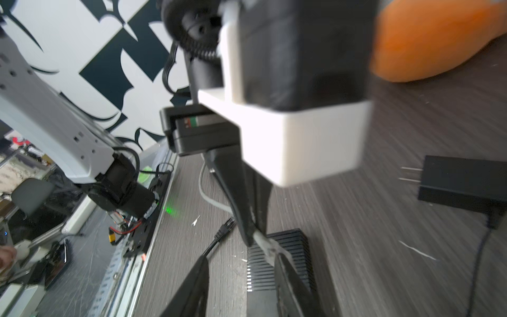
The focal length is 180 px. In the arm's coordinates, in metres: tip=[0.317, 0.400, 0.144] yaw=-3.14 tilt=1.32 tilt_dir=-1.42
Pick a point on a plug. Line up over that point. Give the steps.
Plug: at (270, 247)
Going straight down, the gripper lands at: (305, 305)
Gap right in the image ≈ 0.007 m (measured in the arm's xy plane; from this camera angle, the point appears left of the landing spot)
Gap up in the image ≈ 0.014 m
Image right, in the arm's axes = (cos(yaw), sin(yaw)) = (cos(-3.14), sin(-3.14)) = (-1.000, -0.002)
Image up, in the arm's axes = (-sin(yaw), cos(yaw)) = (0.002, -1.000)
Move = gap right × image right + gap up × image up = 0.007 × (-1.000, -0.002) + 0.014 × (0.002, -1.000) = (-0.007, -0.014) m
Goal = tip + move = (0.317, 0.400) + (-0.007, -0.014) = (0.310, 0.386) m
Length of the move = √((-0.007)² + (-0.014)²) = 0.016 m
Lined up before moving (within 0.02 m)? 0.016 < 0.02, so yes
